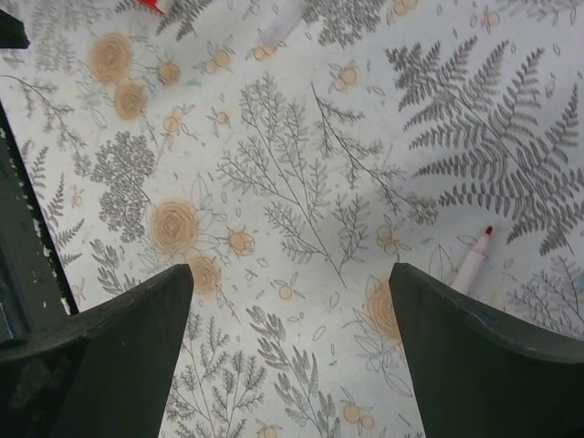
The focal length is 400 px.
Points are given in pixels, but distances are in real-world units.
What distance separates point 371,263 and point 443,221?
0.051 meters

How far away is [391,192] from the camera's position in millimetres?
250

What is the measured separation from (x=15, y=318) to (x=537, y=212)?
40.1cm

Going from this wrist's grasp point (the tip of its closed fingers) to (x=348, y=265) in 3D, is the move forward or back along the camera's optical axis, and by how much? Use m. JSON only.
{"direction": "forward", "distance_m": 0.108}

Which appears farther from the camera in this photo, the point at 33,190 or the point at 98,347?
the point at 33,190

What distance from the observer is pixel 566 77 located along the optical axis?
225mm

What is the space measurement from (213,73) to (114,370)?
0.801ft

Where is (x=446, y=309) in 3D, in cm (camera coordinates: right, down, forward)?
(3.9, 2.3, 9.8)

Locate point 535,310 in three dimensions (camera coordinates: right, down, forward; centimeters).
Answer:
(14.1, 5.3, 22.6)

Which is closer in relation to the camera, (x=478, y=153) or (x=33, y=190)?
(x=478, y=153)

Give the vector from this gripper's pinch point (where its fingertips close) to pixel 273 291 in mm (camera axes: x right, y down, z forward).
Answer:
(-12, 30, 121)

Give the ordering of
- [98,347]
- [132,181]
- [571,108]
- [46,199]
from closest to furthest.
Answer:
[98,347], [571,108], [132,181], [46,199]

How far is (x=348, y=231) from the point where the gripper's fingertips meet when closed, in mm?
115

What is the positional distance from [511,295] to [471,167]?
7.9 centimetres

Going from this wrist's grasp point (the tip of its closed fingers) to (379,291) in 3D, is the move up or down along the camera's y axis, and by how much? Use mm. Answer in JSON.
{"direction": "down", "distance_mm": 26}

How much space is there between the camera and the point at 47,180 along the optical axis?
0.327 meters

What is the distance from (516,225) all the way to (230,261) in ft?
0.604

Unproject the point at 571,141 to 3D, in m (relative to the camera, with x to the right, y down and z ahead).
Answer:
(0.160, -0.044, 0.223)

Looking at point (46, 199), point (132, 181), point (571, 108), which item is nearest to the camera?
point (571, 108)

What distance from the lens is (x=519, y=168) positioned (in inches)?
9.07

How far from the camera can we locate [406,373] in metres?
0.245

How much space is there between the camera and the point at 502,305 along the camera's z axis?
231 mm

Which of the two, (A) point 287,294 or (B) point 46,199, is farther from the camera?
(B) point 46,199

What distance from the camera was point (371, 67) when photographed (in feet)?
0.838

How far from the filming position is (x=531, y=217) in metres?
0.228

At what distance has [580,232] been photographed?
0.725 feet

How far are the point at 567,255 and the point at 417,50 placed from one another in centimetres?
15.1
